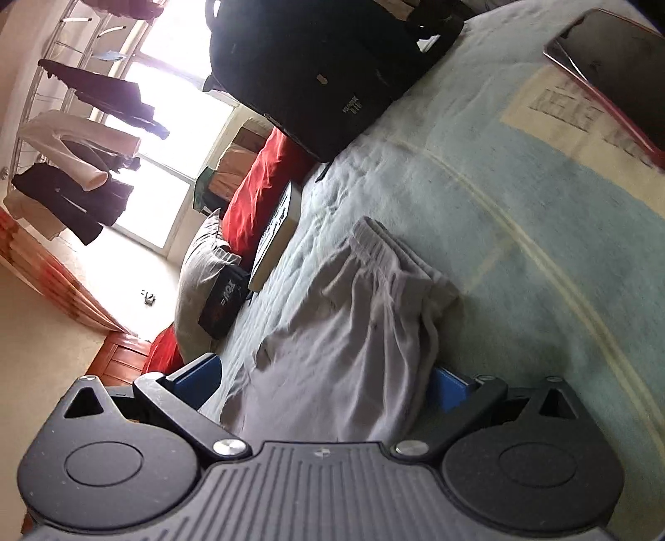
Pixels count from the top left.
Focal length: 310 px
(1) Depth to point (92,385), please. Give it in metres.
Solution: 0.068 metres
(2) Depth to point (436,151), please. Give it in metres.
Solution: 0.224 metres
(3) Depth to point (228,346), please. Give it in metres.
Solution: 0.656 metres
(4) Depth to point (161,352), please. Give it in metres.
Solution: 1.276 metres
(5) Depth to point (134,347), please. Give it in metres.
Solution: 1.688 metres
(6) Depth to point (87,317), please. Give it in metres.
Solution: 1.590 metres
